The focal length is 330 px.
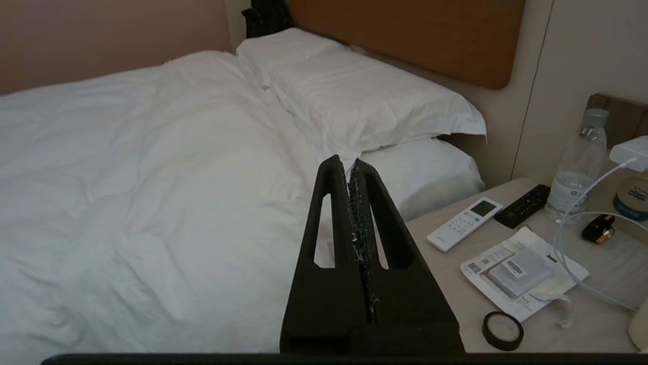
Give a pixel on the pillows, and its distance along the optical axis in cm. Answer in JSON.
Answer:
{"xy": [364, 96], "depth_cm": 88.8}

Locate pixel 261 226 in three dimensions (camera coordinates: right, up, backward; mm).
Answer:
(-119, -82, -611)

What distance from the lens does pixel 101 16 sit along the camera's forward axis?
2.199 meters

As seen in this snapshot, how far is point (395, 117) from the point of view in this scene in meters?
0.820

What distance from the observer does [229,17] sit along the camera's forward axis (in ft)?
8.206

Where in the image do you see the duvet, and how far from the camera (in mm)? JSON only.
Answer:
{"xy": [127, 178], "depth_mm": 822}

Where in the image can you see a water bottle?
(577, 167)

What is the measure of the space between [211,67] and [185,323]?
1223mm

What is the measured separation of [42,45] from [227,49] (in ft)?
3.912

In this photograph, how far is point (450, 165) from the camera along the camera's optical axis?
0.799 m

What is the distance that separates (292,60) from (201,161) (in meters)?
0.831

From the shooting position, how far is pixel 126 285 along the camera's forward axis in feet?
1.908

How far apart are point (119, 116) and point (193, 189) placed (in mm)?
791

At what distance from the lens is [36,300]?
0.576 metres

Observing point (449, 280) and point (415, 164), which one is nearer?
point (449, 280)

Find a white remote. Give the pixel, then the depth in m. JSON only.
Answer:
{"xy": [465, 223], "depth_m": 0.685}

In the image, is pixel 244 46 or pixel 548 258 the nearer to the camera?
pixel 548 258

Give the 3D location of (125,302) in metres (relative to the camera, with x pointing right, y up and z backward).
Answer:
(-0.357, -0.213, -0.579)

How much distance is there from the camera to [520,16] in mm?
691

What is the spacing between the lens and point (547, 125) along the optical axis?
2.383 feet

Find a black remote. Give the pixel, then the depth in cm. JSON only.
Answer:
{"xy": [521, 205], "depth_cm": 71.3}

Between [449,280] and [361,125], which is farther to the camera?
[361,125]

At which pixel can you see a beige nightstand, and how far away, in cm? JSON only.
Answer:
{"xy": [455, 274], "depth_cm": 60.6}
